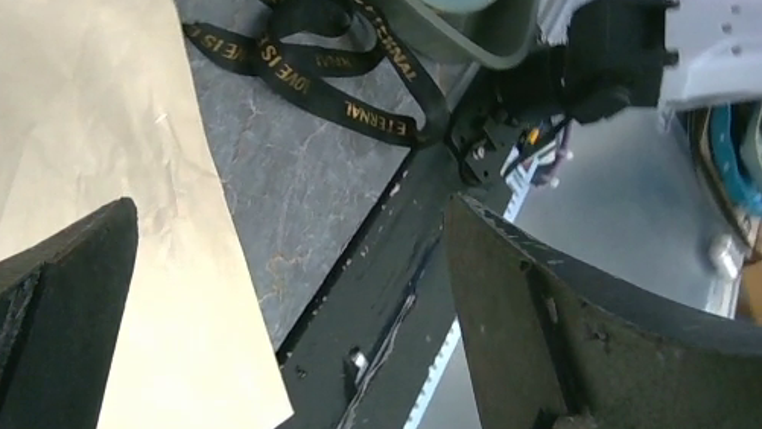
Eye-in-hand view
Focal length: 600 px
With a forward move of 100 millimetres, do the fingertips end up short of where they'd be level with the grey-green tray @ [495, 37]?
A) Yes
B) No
A
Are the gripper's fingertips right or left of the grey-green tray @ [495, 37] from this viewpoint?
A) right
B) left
B
